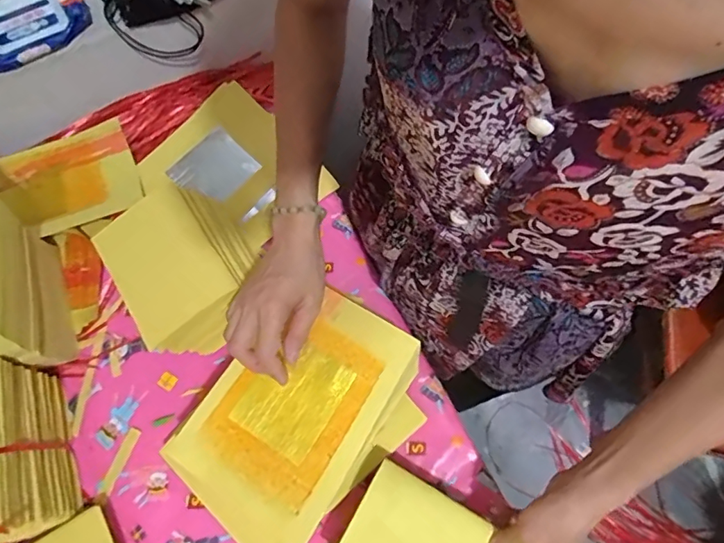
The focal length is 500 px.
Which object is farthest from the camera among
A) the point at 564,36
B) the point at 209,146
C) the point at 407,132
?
the point at 209,146

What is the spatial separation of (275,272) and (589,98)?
31.3 centimetres

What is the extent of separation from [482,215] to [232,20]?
0.56m

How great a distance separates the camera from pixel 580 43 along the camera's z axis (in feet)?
0.66

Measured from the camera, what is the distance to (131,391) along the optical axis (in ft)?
2.04

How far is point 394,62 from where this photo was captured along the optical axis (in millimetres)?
269

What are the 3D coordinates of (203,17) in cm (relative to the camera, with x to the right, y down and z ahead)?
(-21.4, -34.2, 65.4)

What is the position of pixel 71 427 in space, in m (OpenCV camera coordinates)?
(-0.348, 0.186, 0.602)

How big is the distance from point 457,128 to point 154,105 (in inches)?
23.72

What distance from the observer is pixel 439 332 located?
1.878ft

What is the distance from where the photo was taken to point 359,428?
511mm

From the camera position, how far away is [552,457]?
49.62 inches

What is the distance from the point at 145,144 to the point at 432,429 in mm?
550

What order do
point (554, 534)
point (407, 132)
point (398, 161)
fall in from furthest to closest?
point (554, 534)
point (398, 161)
point (407, 132)

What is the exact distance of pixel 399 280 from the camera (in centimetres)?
53.5

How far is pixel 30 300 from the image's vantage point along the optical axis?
1.813 feet

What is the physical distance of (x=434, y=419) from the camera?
599mm

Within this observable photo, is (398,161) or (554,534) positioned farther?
(554,534)

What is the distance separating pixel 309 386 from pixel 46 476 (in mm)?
294

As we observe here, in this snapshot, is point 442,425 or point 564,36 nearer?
point 564,36

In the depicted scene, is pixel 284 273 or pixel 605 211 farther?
pixel 284 273

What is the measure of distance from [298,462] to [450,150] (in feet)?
1.17

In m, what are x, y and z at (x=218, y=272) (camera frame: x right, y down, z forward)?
(-0.162, 0.000, 0.562)
